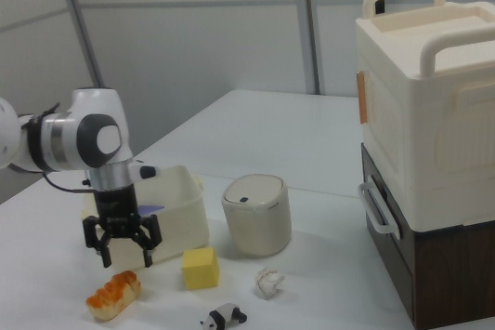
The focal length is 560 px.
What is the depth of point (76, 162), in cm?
91.9
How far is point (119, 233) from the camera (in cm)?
109.0
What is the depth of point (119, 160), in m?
1.02
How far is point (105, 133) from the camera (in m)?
0.94
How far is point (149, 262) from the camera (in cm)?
110.8
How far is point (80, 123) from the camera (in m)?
0.91
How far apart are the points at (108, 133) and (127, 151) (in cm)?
9.4
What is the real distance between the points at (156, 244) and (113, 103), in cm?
27.2
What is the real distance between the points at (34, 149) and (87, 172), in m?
0.12
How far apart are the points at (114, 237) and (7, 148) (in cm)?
40.5
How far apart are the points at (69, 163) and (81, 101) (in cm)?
11.2
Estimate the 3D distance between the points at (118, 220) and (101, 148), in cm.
19.3
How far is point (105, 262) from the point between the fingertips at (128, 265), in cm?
4.5
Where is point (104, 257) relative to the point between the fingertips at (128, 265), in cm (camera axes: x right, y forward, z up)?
-4.5, -1.1, 1.6
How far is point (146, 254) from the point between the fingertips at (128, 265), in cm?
5.7
